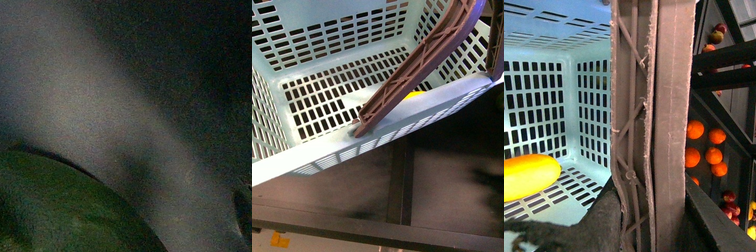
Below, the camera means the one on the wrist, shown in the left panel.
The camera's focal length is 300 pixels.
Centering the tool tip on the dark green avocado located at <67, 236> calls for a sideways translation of 0.012 meters to the left.
